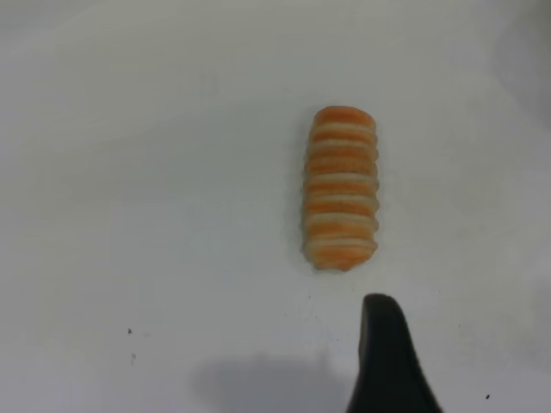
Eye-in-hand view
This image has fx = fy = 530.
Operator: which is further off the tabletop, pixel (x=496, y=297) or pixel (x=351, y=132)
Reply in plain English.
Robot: It's pixel (x=351, y=132).
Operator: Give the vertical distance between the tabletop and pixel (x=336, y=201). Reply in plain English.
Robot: It's 0.039 m up.
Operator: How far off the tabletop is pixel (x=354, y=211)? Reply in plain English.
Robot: Its height is 0.041 m.
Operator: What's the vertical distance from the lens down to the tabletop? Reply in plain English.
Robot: It's 0.461 m up.
